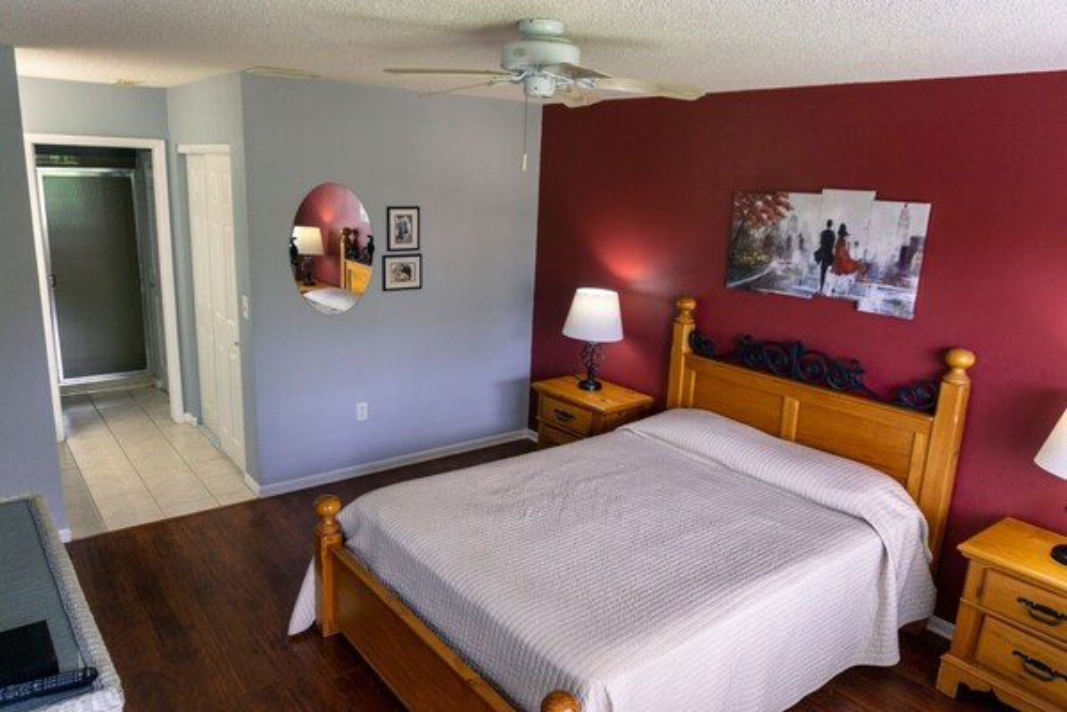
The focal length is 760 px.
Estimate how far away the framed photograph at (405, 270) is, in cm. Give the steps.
Endpoints: (382, 272), (422, 272)
Physical span ≈ 24.3 cm
Span in the image = 422 − 382 = 40 px
Depth = focal length × physical span / span in the image = 760 × 24.3 / 40 = 461.7 cm
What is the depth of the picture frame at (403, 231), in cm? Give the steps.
Endpoints: (403, 206), (403, 251)
Physical span ≈ 27.0 cm
Span in the image = 251 − 206 = 45 px
Depth = focal length × physical span / span in the image = 760 × 27.0 / 45 = 456.0 cm
